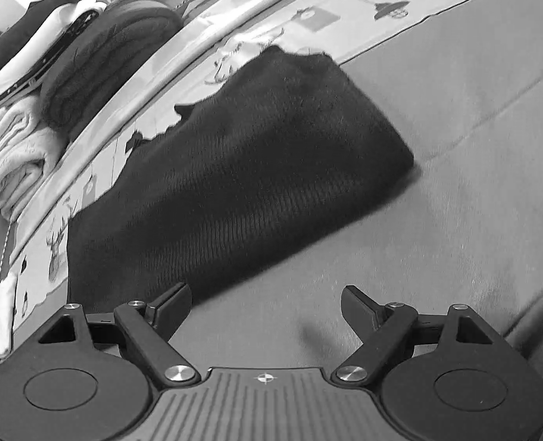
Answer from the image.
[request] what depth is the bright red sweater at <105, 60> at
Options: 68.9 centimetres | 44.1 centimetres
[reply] 68.9 centimetres
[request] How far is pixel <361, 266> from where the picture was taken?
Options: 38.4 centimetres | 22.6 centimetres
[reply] 22.6 centimetres
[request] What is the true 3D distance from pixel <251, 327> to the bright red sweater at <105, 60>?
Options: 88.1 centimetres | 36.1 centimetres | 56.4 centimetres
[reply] 88.1 centimetres
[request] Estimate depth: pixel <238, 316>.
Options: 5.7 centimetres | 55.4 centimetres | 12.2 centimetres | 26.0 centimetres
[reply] 26.0 centimetres
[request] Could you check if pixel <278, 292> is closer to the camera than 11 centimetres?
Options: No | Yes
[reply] No
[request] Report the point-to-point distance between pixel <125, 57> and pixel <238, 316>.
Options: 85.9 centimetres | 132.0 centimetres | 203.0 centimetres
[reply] 85.9 centimetres
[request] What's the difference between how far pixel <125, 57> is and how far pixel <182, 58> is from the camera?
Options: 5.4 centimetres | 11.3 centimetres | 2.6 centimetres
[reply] 11.3 centimetres
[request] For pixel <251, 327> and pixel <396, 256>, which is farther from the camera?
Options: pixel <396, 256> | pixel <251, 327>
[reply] pixel <251, 327>
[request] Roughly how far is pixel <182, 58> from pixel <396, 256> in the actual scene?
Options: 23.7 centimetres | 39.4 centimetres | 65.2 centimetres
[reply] 65.2 centimetres
